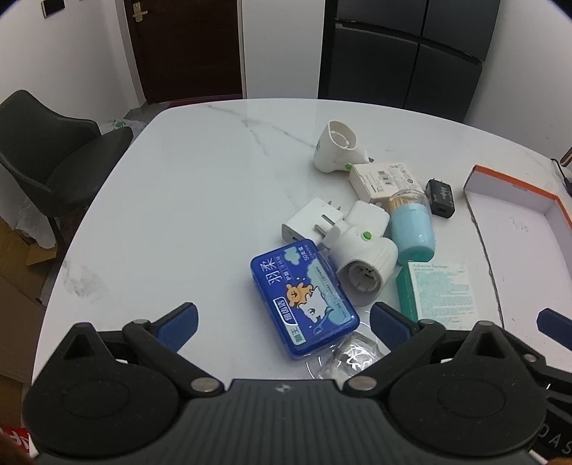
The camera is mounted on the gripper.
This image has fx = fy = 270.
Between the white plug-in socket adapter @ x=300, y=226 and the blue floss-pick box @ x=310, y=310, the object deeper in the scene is the white plug-in socket adapter.
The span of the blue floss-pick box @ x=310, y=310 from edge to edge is 61 mm.
